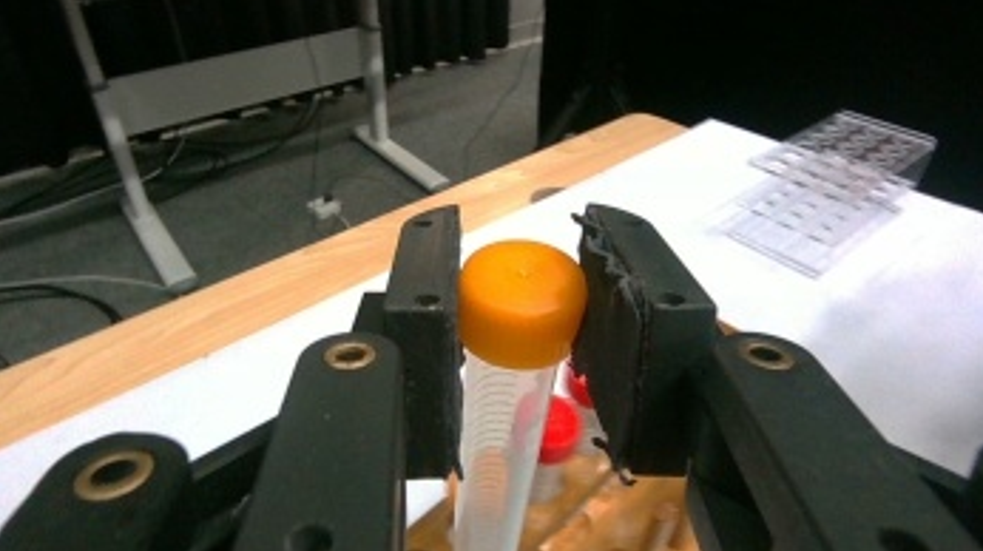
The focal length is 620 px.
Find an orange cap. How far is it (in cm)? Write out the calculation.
Position in the image: (524, 291)
Endpoints: (522, 242), (522, 367)
Apparent span = 367 − 242 = 125 px
Real span ≈ 2.0 cm
Depth = focal length × real span ÷ apparent span = 620 × 2.0 ÷ 125 = 9.9 cm
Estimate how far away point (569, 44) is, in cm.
159.4
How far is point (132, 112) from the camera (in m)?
1.579
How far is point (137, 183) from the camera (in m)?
1.609
